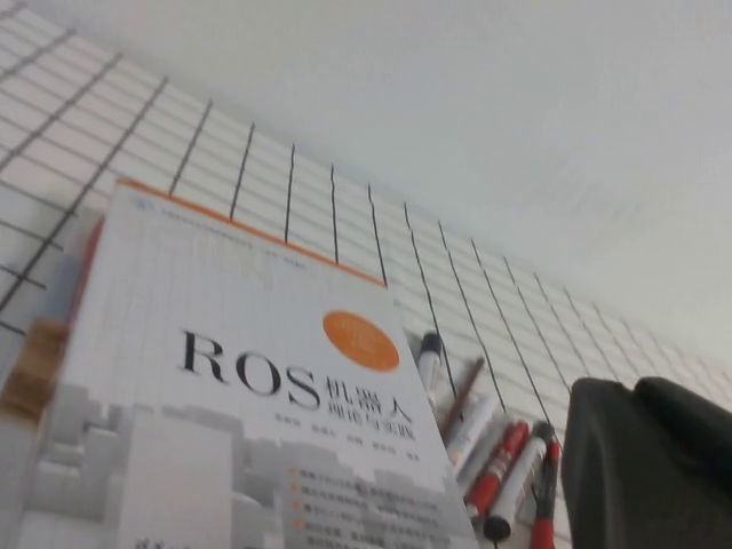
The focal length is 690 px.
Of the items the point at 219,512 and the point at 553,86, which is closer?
the point at 219,512

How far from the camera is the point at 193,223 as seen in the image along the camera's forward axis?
40.4 cm

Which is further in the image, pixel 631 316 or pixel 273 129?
pixel 631 316

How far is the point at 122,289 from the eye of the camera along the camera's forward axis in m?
0.32

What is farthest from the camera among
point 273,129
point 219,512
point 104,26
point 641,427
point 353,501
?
point 273,129

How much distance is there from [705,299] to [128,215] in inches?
30.00

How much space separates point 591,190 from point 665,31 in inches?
7.06

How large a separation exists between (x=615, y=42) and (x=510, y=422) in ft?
1.37

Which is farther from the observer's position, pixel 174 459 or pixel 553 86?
pixel 553 86

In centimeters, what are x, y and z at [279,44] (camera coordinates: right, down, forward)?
(-7.8, -23.7, 68.9)

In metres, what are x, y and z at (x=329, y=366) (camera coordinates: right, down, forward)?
(-0.015, 0.043, 0.355)

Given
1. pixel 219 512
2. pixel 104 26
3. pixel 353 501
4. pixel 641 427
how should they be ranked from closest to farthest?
pixel 641 427
pixel 219 512
pixel 353 501
pixel 104 26

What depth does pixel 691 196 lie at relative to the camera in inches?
31.41

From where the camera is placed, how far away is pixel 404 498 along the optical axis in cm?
30.3

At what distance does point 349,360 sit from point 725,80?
0.57 m

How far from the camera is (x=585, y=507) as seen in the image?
4.27 inches

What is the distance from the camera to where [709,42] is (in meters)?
0.70

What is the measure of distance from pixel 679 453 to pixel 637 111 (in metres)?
0.73

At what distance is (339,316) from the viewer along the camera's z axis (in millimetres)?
404

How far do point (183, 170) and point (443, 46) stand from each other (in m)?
0.30

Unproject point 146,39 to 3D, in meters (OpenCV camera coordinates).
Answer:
(-0.207, -0.239, 0.682)

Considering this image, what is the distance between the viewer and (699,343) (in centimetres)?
92.6

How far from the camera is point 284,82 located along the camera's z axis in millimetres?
710
